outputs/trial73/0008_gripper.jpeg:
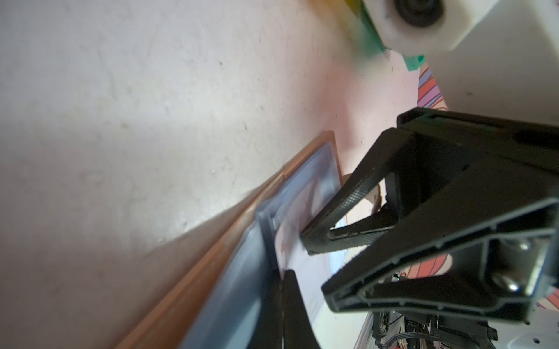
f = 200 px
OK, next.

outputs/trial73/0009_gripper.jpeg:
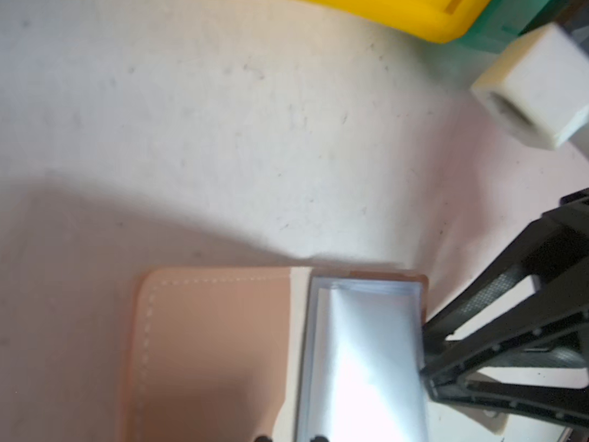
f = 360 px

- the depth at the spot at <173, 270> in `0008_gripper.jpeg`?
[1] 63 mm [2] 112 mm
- [1] 63 mm
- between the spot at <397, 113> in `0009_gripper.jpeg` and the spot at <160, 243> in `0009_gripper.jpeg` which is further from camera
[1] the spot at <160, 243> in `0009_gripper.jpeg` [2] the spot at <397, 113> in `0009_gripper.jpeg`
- [2] the spot at <397, 113> in `0009_gripper.jpeg`
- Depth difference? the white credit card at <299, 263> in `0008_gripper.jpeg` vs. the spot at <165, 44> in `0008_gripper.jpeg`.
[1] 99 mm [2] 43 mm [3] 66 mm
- [3] 66 mm
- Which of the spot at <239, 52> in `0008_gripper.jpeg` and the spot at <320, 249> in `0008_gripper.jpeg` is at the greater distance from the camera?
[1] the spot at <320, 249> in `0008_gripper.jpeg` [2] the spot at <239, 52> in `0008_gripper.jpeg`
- [1] the spot at <320, 249> in `0008_gripper.jpeg`
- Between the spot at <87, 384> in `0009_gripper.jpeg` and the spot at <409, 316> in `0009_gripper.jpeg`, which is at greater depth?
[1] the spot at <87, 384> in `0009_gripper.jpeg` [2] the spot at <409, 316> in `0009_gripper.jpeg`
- [2] the spot at <409, 316> in `0009_gripper.jpeg`
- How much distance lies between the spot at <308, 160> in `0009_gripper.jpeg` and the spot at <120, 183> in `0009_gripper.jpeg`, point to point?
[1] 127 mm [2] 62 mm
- [2] 62 mm
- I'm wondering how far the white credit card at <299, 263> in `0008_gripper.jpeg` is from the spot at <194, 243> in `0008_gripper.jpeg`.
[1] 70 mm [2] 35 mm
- [1] 70 mm
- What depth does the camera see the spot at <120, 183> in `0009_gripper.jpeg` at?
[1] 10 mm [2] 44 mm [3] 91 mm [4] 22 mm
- [3] 91 mm
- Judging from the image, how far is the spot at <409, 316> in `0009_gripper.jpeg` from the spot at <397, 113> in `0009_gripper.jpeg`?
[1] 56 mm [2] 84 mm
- [2] 84 mm
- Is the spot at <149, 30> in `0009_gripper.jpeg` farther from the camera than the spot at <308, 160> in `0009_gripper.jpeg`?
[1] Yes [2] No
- [2] No
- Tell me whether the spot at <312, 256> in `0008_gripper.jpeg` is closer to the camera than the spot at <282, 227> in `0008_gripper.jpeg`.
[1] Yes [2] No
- [2] No
